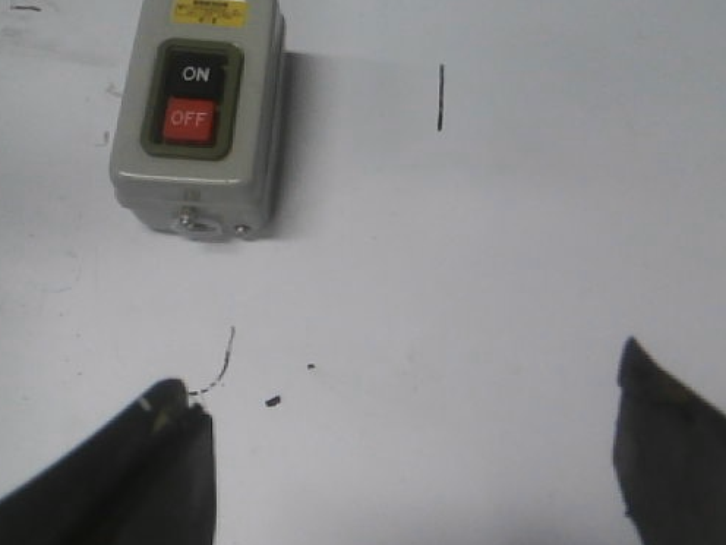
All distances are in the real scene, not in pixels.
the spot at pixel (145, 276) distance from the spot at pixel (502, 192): 164 mm
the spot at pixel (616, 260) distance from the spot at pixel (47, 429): 249 mm
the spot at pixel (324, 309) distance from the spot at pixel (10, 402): 128 mm
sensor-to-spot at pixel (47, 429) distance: 295 mm
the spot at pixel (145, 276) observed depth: 316 mm
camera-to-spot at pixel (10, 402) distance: 298 mm
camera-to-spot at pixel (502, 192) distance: 332 mm
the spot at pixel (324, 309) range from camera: 312 mm
